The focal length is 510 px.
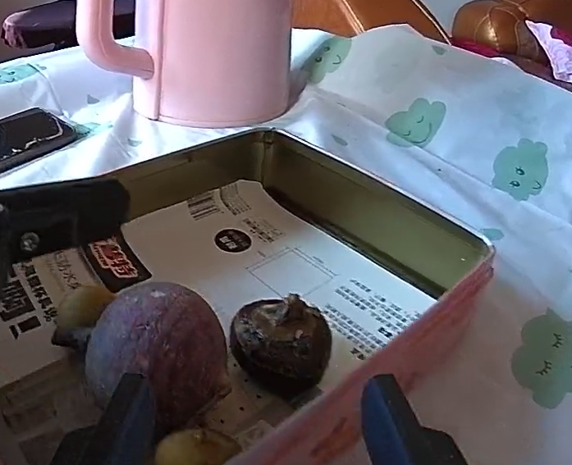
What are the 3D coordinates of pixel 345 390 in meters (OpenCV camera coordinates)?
(0.017, 0.045, 0.137)

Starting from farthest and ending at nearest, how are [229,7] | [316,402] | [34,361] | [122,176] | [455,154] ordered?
[455,154], [229,7], [122,176], [34,361], [316,402]

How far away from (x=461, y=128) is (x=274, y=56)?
6.37 inches

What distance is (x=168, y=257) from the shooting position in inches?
9.61

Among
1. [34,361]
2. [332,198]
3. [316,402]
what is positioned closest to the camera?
[316,402]

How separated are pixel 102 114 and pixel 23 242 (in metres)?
0.320

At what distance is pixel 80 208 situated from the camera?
128 millimetres

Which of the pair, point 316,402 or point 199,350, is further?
point 199,350

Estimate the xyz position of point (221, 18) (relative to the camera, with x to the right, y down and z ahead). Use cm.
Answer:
(-4.6, -16.1, 35.2)

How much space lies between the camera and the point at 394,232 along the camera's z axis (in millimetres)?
246

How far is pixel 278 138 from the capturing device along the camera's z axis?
0.916 feet

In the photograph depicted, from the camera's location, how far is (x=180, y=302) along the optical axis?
0.162m

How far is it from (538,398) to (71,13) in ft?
6.183

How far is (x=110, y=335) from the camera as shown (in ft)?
0.498

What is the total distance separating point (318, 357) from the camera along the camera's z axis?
0.586 feet

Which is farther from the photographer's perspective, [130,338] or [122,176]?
[122,176]

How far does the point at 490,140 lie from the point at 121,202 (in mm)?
324

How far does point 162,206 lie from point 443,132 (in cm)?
24.4

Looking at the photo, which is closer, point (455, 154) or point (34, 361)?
point (34, 361)

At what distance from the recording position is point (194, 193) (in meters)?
0.269

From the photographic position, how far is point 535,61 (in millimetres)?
2152

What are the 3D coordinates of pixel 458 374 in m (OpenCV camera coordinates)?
(0.075, 0.060, 0.202)

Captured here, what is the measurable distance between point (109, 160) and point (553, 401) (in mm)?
293
